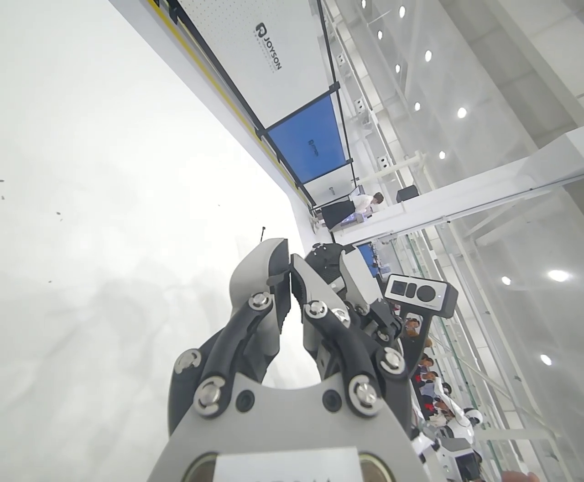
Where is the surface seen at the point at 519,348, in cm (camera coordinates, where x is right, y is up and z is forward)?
(350.3, -144.5, 294.2)

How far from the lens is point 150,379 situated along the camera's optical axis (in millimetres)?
175

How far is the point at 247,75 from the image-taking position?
178.7cm

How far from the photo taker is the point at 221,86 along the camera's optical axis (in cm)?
189.6

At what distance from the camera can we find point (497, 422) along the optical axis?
135.18 inches

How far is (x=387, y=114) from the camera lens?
413.8 cm

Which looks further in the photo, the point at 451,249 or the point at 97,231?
the point at 451,249

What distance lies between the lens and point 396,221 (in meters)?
2.587

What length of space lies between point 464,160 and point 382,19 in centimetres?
293.6

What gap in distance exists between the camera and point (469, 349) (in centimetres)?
383.5

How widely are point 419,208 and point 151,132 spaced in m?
2.791

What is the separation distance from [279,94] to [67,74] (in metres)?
2.227

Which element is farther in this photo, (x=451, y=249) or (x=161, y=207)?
(x=451, y=249)

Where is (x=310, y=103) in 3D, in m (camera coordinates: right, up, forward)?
(0.244, 1.482, 2.065)

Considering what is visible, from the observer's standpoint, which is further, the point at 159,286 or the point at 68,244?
the point at 159,286

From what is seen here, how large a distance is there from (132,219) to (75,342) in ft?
0.376

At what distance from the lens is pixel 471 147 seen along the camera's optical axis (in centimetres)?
271.0

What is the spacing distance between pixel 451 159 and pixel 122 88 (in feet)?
13.641

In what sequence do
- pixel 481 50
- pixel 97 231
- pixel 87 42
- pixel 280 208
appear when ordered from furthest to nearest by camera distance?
pixel 481 50 → pixel 280 208 → pixel 87 42 → pixel 97 231

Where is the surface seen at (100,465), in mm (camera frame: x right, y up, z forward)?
(-122, -139, 124)

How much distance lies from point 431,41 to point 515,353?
4.720 metres

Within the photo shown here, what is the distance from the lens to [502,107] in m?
2.125

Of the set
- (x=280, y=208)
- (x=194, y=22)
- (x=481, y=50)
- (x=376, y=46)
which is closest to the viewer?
(x=280, y=208)
